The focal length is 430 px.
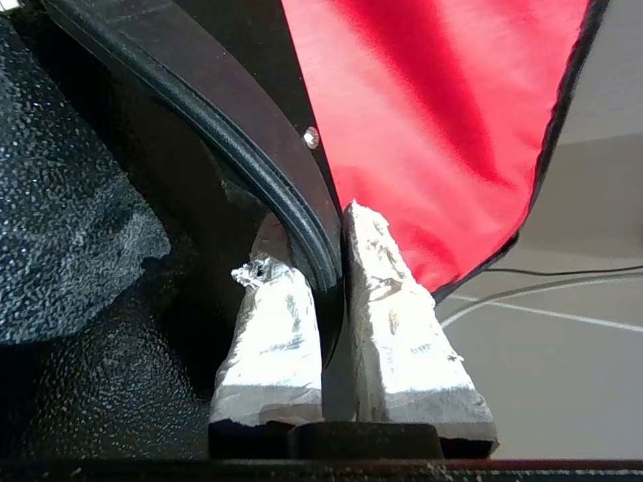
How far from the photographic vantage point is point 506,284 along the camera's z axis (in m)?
0.635

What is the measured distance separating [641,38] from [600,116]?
0.212ft

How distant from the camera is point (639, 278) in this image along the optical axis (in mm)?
493

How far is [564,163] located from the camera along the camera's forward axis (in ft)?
1.230

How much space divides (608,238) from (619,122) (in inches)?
6.42

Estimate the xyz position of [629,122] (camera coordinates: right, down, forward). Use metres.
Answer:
(0.217, -0.084, 0.322)

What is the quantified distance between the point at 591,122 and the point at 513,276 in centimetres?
30.7

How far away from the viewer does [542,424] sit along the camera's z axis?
0.615 metres

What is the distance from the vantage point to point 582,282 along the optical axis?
54.9cm

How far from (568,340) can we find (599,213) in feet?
0.977

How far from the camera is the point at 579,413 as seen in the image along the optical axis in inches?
23.74

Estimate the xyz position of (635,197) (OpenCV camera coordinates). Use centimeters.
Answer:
(26.4, -3.6, 38.3)

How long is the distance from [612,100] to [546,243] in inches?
8.41

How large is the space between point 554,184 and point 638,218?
7.8 centimetres

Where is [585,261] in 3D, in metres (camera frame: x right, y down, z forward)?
(0.291, 0.023, 0.500)

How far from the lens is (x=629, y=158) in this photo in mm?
349

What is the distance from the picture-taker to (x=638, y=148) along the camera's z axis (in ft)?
1.111

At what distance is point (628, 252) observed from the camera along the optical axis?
0.453 m
